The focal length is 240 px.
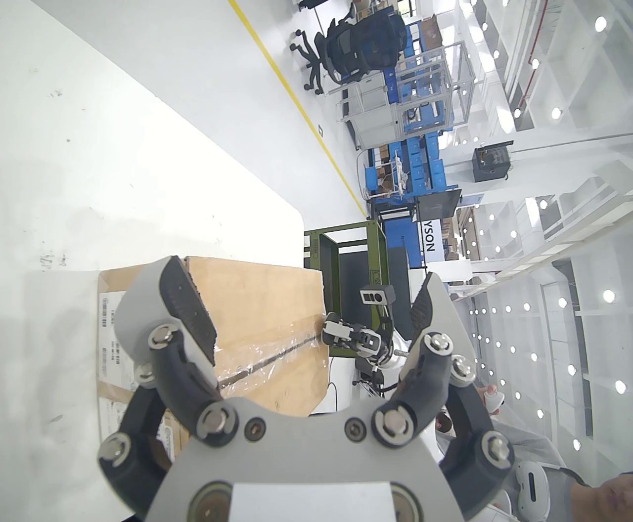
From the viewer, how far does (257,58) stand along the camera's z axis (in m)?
1.777

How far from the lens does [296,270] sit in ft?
1.275

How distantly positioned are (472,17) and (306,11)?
418.6cm

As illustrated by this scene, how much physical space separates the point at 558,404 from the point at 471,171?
14.937ft

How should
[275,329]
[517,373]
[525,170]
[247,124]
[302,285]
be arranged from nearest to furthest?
1. [275,329]
2. [302,285]
3. [247,124]
4. [525,170]
5. [517,373]

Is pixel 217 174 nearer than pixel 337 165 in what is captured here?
Yes

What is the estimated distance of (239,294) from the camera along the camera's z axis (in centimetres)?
25.5

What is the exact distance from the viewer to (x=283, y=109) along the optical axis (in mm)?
2099

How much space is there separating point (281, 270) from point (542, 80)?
6.450 m

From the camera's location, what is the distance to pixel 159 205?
351 mm

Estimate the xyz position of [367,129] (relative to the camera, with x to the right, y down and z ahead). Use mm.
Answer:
(1055, -2411, 4143)

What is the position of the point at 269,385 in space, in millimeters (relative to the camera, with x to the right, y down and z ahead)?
(-48, 151, 291)

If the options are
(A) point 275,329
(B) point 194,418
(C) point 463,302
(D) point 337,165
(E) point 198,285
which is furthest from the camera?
(C) point 463,302

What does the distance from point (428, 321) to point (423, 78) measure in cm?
504.4

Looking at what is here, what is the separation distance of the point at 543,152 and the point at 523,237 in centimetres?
165.3

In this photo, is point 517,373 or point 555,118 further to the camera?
point 517,373

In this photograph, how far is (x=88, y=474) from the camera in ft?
0.774

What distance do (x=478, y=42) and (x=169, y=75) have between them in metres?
6.349

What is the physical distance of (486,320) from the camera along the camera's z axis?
5.887 metres

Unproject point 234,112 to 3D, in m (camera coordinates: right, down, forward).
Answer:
(-0.487, -0.995, 1.509)

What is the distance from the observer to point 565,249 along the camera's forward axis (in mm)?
4034

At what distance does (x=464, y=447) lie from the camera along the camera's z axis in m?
0.065

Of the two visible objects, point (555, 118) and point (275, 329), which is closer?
point (275, 329)
